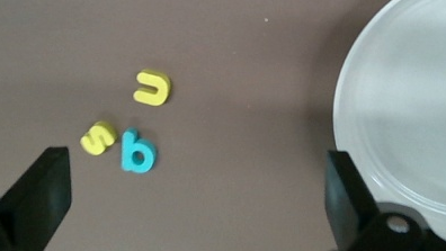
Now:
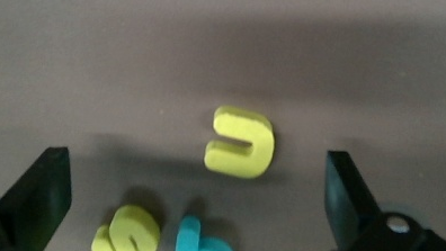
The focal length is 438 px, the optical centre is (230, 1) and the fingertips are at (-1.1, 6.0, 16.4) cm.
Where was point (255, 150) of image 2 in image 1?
[159, 91]
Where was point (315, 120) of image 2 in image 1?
[190, 76]
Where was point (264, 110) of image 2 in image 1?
[163, 70]
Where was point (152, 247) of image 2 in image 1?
[111, 141]
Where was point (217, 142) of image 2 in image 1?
[140, 87]
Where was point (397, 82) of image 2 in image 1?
[231, 57]
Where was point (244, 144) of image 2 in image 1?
[153, 88]
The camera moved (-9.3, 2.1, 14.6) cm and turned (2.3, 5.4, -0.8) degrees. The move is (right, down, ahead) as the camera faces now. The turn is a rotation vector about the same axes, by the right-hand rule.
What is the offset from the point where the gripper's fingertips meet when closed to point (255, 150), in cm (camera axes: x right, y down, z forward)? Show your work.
In image 1: (159, 91)
Lens distortion: small
Without the rotation = (159, 91) rotated by (-2.3, -5.4, 0.8) degrees = (114, 110)
Parallax in x = 114 - 255 = -141 px
Pixels from centre = 114 - 230 = -116 px
Depth = (focal length · move right - pixels from centre · move ahead) / parallax = (438 · (-9.3) - (-116) · 14.6) / (-141) = (-4073.4 - (-1693.6)) / (-141) = -2379.8 / (-141) = 16.9 cm
Right of the camera = (x - centre x) · depth / focal length = (255 - 230) · 16.9 / 438 = 1.0 cm
Down from the camera = (y - centre y) · depth / focal length = (150 - 1) · 16.9 / 438 = 5.7 cm
From the fingertips = (right, down, depth) - fingertips = (1.0, 5.7, 16.9) - (-1.1, 6.0, 16.4) = (2.1, -0.3, 0.5) cm
Is that point where the fingertips would close? maybe
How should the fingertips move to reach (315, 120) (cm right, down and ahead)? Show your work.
In image 1: (190, 76)
Lens distortion: small
Without the rotation = (190, 76) rotated by (-2.3, -5.4, 0.8) degrees = (146, 95)
Parallax in x = 146 - 315 = -169 px
Pixels from centre = 146 - 230 = -84 px
Depth = (focal length · move right - pixels from centre · move ahead) / parallax = (438 · (-9.3) - (-84) · 14.6) / (-169) = (-4073.4 - (-1226.4)) / (-169) = -2847 / (-169) = 16.8 cm
Right of the camera = (x - centre x) · depth / focal length = (315 - 230) · 16.8 / 438 = 3.3 cm
Down from the camera = (y - centre y) · depth / focal length = (120 - 1) · 16.8 / 438 = 4.6 cm
From the fingertips = (right, down, depth) - fingertips = (3.3, 4.6, 16.8) - (-1.1, 6.0, 16.4) = (4.4, -1.4, 0.4) cm
Is that point where the fingertips would close? maybe
